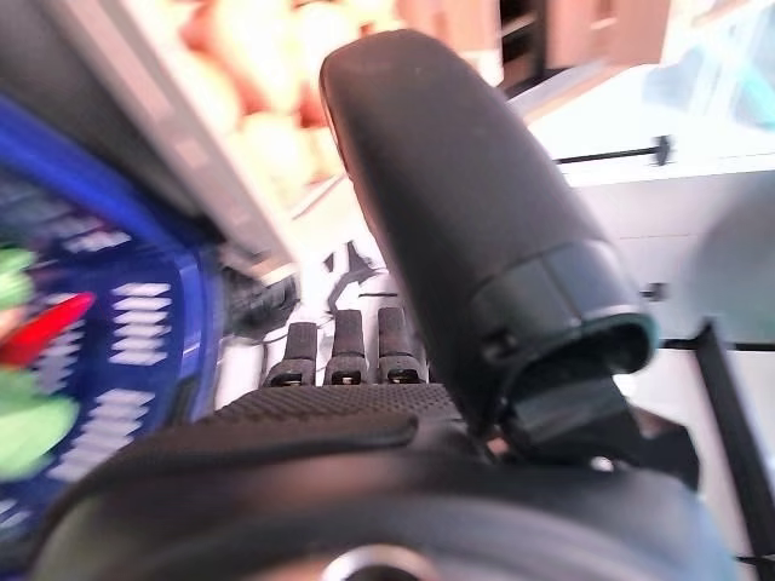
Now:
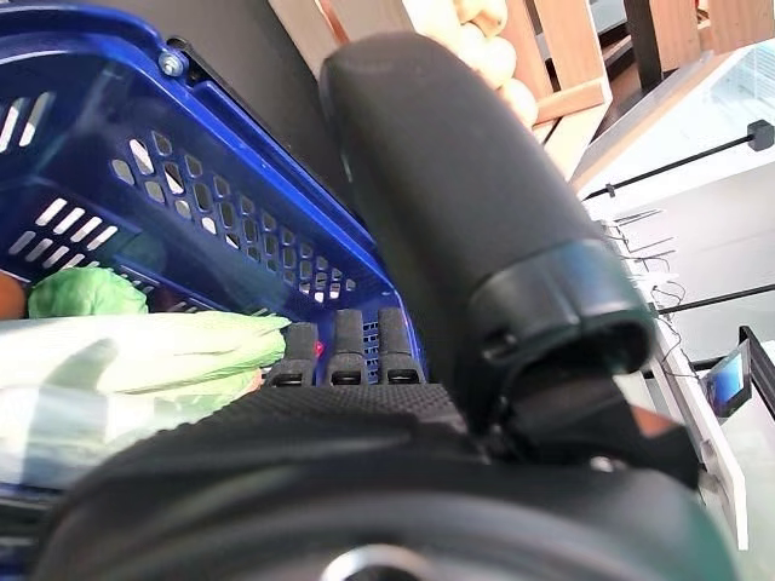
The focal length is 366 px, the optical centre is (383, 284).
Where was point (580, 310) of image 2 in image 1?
on the gripper
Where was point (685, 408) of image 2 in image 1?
hidden
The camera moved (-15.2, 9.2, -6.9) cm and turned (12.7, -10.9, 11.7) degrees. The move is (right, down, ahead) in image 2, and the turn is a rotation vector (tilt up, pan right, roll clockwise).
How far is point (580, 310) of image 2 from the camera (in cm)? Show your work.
Same point in image 1: it moves with the camera, so can't triangulate
Depth by eye ~ 4.8 cm
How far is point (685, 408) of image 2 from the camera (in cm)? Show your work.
Same point in image 1: hidden, so can't triangulate
Depth by eye ~ 105.8 cm
